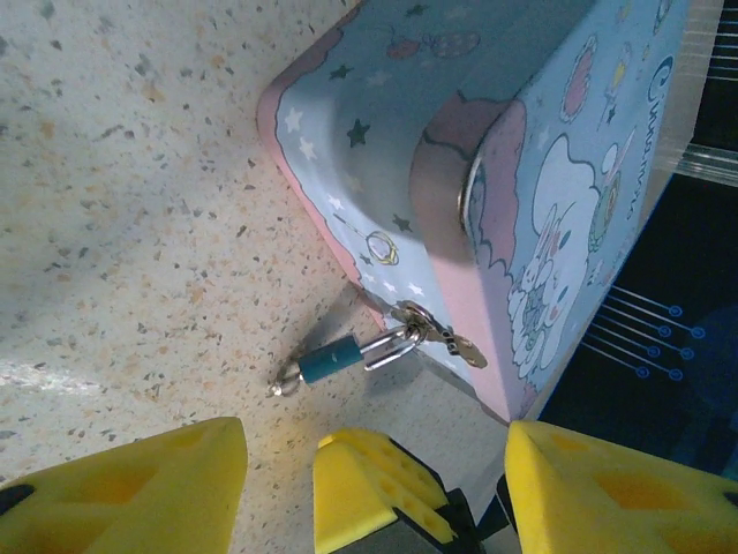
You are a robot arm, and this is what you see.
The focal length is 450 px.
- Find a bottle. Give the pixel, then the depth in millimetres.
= no bottle visible
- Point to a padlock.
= (328, 358)
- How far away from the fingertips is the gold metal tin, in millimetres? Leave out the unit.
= not in view
